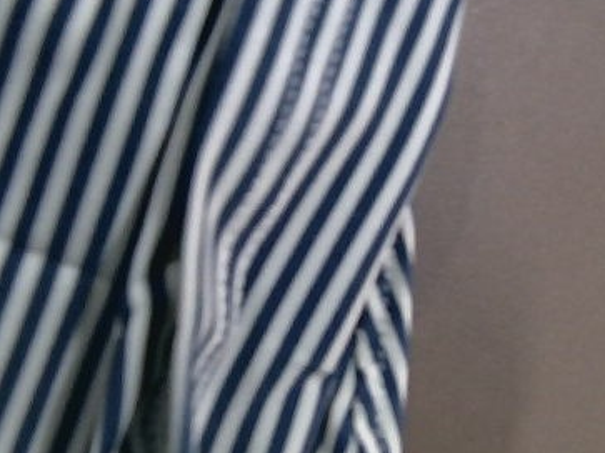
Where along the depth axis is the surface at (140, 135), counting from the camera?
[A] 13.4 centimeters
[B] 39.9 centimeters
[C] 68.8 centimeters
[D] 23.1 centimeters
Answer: A
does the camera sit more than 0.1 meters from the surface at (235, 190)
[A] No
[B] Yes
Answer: B
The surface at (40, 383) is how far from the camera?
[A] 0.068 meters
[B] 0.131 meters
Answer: B
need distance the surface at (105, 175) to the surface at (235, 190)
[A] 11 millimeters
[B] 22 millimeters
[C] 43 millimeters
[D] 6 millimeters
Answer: B
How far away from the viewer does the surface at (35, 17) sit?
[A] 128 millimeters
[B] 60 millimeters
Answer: A
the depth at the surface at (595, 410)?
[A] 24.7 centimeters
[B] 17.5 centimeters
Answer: B
